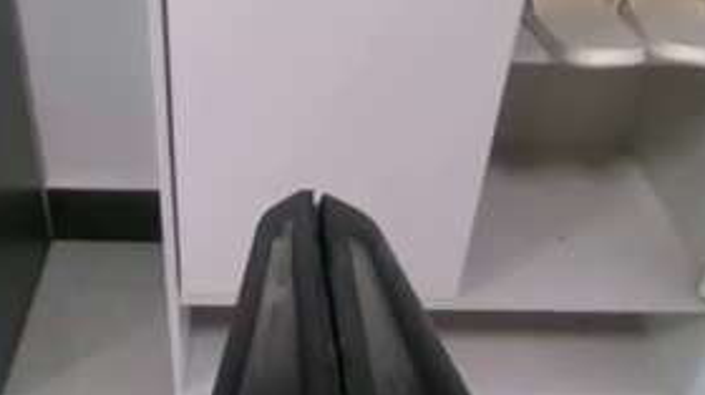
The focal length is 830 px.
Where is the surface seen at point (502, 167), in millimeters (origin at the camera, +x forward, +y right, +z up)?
(868, 143, 29)

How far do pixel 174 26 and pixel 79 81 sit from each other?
338 mm

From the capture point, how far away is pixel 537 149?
89.1 cm

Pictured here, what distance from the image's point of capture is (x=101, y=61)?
0.837 meters

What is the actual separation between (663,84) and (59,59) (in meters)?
0.589

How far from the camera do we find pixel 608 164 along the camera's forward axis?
34.81 inches

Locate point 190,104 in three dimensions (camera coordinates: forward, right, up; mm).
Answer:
(583, -116, 65)

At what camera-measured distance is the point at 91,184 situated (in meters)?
0.915

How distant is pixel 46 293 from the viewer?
0.861 metres

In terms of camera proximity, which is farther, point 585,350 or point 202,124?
point 585,350

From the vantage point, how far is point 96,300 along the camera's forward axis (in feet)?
2.826

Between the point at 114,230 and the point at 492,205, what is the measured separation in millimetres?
423

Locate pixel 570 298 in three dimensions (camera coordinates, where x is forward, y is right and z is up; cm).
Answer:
(74.1, 18.0, -8.7)

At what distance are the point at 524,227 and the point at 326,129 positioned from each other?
27.4cm

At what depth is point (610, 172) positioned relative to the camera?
873 mm

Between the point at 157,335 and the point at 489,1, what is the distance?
475mm

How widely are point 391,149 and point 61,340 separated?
413 millimetres

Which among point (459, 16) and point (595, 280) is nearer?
point (459, 16)

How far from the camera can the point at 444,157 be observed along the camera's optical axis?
630 millimetres

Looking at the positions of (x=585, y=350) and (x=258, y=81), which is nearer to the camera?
(x=258, y=81)

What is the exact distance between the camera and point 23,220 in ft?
2.694
